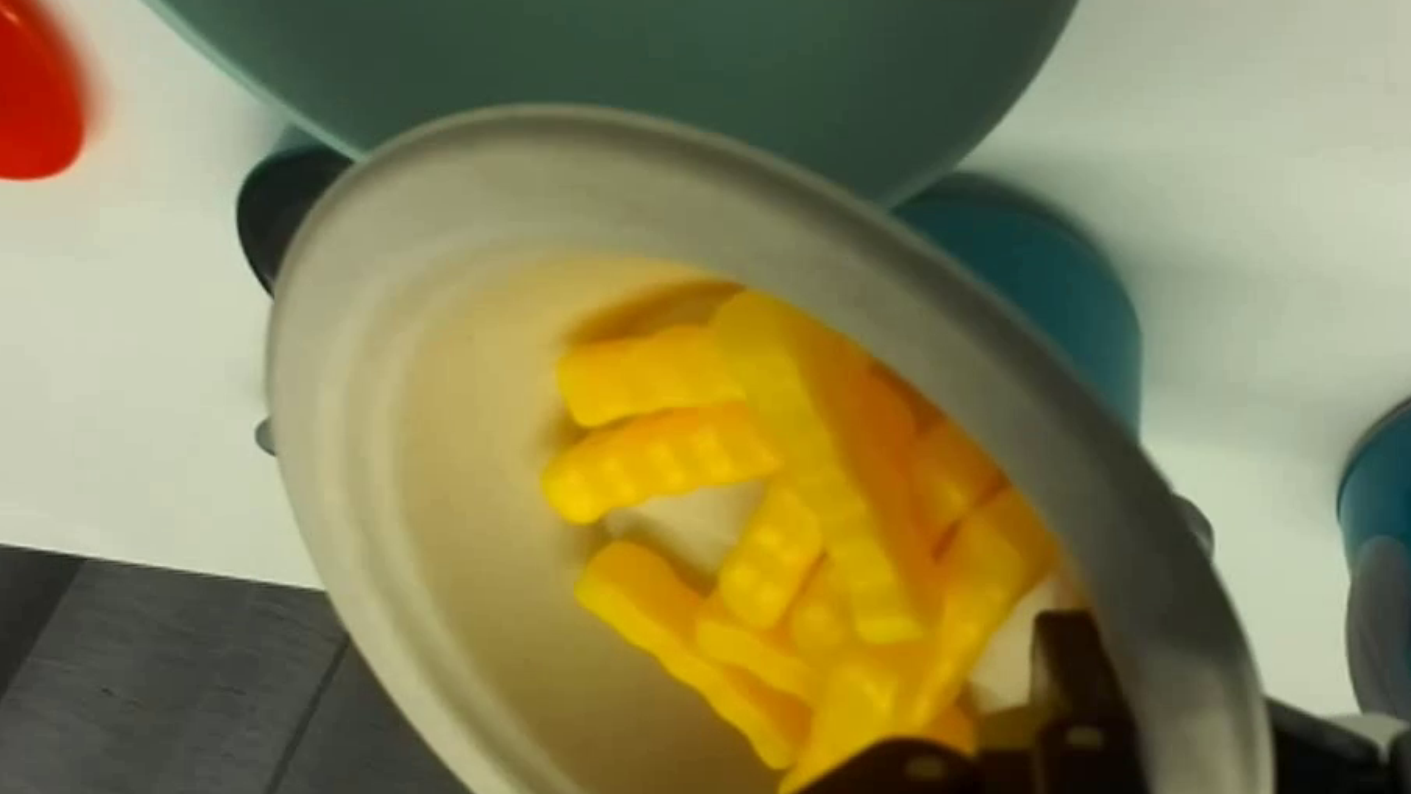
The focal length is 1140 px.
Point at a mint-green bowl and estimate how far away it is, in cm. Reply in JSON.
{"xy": [855, 74], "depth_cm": 23.3}
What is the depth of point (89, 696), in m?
0.878
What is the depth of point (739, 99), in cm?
23.8
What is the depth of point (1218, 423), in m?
0.384
